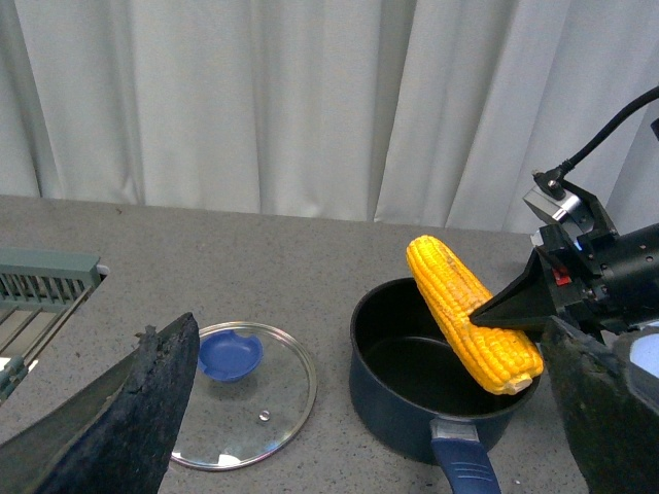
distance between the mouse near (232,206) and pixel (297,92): No mouse in this image.
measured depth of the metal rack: 595 millimeters.
